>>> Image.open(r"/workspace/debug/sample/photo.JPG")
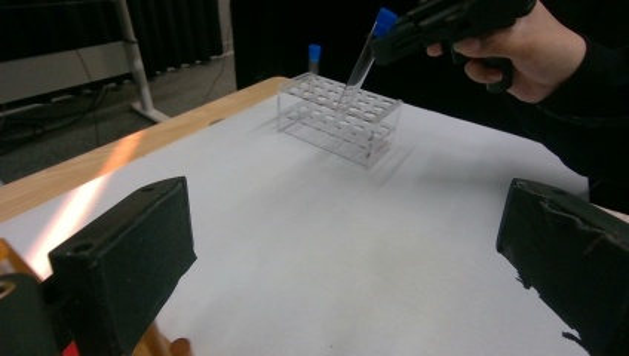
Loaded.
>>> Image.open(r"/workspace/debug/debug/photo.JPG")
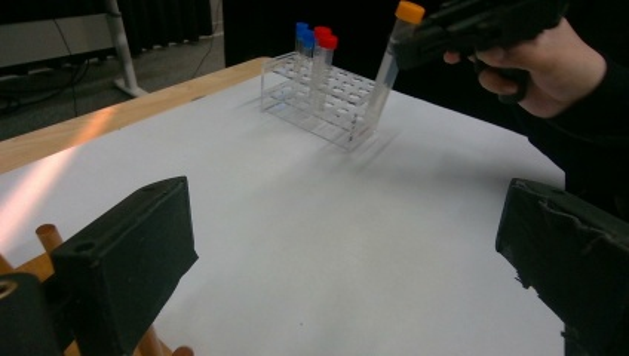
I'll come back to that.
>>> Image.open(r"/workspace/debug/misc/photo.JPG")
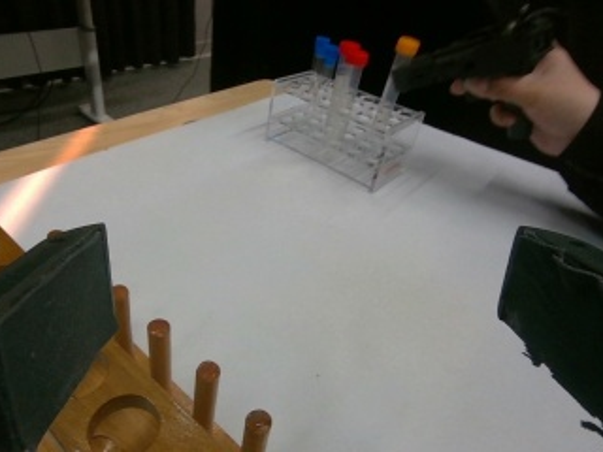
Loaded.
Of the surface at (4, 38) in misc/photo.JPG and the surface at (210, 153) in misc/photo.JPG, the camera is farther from the surface at (4, 38) in misc/photo.JPG.
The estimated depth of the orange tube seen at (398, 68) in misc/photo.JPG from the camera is 0.432 meters.
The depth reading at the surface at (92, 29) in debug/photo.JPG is 1.480 meters.
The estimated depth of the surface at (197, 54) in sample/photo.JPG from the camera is 2.469 meters.
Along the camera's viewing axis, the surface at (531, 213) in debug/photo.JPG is 0.075 meters out.
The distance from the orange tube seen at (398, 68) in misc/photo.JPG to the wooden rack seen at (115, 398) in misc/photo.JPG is 0.404 meters.
